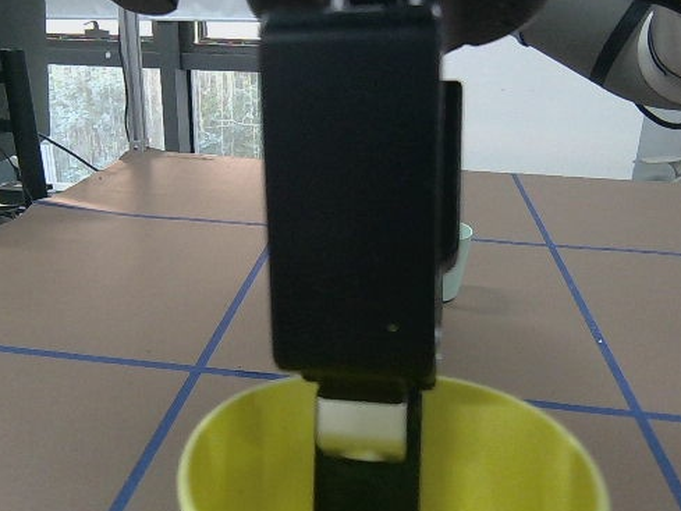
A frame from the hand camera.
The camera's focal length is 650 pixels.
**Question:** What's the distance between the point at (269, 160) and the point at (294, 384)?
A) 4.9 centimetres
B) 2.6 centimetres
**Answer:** A)

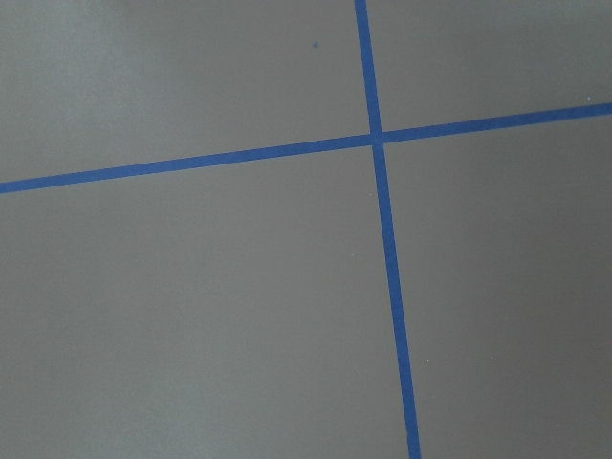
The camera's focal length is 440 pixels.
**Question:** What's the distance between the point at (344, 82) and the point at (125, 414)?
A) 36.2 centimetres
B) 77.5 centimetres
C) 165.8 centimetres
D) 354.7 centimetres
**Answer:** A)

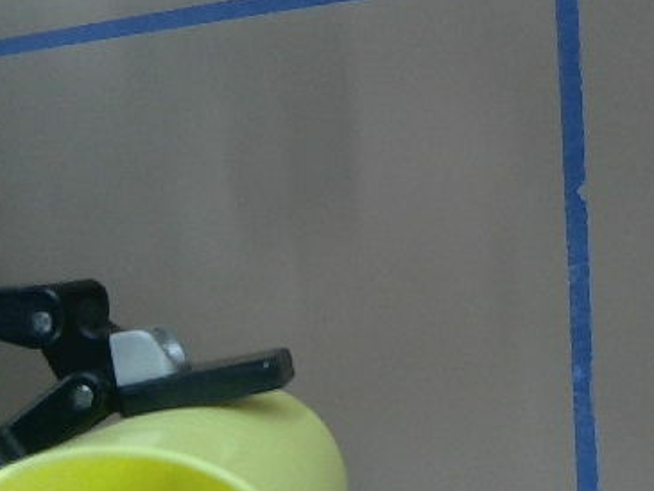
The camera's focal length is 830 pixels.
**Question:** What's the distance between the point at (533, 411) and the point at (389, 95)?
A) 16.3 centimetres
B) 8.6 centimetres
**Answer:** A)

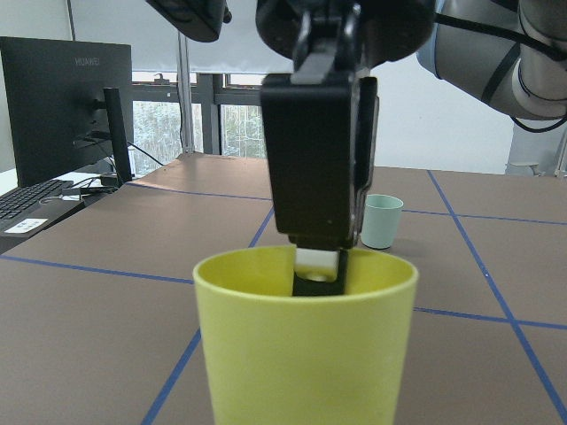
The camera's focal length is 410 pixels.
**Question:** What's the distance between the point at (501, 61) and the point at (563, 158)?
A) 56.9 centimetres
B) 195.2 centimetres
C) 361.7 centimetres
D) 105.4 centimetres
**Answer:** D)

